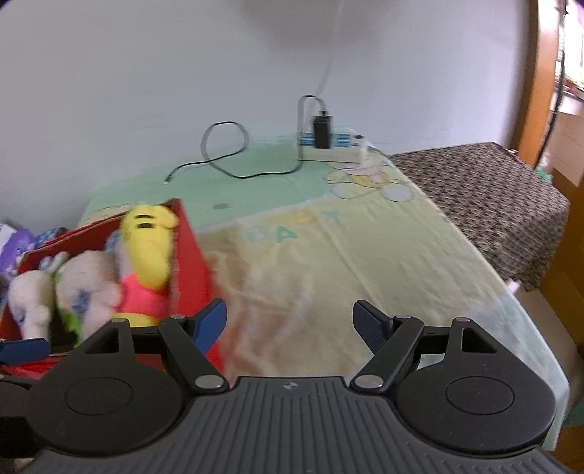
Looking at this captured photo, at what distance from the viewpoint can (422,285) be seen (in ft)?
1.10

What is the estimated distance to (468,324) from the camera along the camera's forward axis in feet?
0.25

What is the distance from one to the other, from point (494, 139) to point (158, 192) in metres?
1.29

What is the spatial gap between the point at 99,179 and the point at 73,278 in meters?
0.53

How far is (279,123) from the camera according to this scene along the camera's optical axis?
66.2cm

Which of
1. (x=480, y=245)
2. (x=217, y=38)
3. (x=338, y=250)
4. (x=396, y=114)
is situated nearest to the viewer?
(x=338, y=250)

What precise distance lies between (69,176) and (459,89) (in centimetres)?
125.6

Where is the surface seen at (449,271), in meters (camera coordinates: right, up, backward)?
(0.225, -0.049, -0.345)

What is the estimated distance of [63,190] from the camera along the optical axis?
558 mm

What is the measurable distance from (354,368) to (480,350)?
227 millimetres

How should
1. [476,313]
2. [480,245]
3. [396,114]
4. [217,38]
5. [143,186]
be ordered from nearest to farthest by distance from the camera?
1. [476,313]
2. [217,38]
3. [480,245]
4. [143,186]
5. [396,114]

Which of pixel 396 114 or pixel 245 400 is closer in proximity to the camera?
pixel 245 400

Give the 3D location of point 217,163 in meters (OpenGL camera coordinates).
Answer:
(-0.185, 0.178, -0.629)

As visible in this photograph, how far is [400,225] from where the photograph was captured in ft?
1.38

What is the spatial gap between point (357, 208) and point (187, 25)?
53.9 centimetres

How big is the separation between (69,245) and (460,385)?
42.3cm

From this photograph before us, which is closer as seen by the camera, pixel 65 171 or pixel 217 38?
pixel 217 38

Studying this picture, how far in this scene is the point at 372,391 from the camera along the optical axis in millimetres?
53

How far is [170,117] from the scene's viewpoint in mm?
563

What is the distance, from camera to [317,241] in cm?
41.2

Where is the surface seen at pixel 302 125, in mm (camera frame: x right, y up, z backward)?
(24, 298, -684)

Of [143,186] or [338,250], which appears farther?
[143,186]

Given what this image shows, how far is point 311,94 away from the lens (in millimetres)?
632
